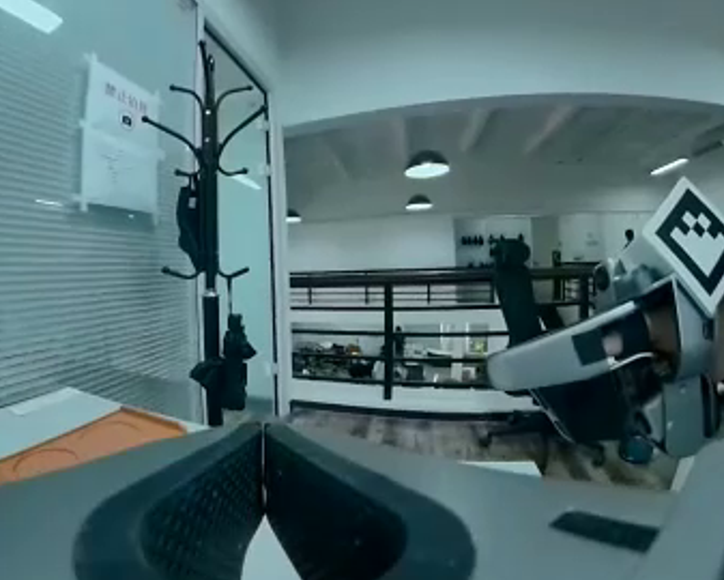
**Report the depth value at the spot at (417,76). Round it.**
The camera is 209 cm from the spot at (417,76).

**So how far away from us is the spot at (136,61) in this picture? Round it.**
Its depth is about 79 cm.

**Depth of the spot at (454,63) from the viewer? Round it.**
Maybe 205 cm.

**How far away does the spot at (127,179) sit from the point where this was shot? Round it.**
Roughly 80 cm.

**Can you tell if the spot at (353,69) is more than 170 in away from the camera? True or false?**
false

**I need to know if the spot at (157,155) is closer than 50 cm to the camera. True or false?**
false

